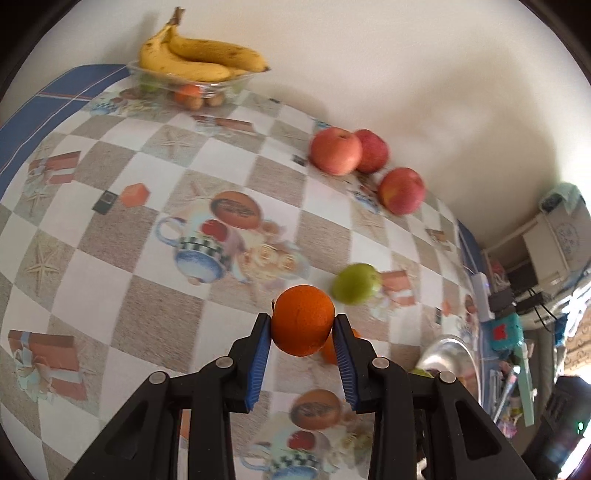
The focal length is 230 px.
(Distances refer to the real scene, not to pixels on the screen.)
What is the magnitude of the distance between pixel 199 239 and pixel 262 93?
33.0 cm

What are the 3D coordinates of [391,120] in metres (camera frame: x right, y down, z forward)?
(0.181, -0.274, 0.356)

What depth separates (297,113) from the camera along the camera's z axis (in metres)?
0.355

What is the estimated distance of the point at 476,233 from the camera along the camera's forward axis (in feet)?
1.848

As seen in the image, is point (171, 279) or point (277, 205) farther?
point (277, 205)

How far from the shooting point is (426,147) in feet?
1.270

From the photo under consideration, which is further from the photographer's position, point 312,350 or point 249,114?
point 249,114

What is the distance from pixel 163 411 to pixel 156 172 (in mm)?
217

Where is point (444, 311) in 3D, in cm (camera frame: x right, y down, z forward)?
(23.7, 8.4, 30.8)

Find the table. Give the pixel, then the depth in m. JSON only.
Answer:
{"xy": [122, 295], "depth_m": 0.135}

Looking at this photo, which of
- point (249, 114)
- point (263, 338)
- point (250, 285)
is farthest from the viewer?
point (249, 114)

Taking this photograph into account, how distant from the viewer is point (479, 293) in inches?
15.92

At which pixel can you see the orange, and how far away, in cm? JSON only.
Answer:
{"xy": [303, 321], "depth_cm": 11.3}

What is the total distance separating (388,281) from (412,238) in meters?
0.120

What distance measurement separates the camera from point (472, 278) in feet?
1.416

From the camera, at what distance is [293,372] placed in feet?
0.575

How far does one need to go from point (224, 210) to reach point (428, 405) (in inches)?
8.43

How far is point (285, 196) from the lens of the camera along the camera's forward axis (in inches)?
9.66

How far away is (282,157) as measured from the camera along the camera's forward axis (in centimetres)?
27.6
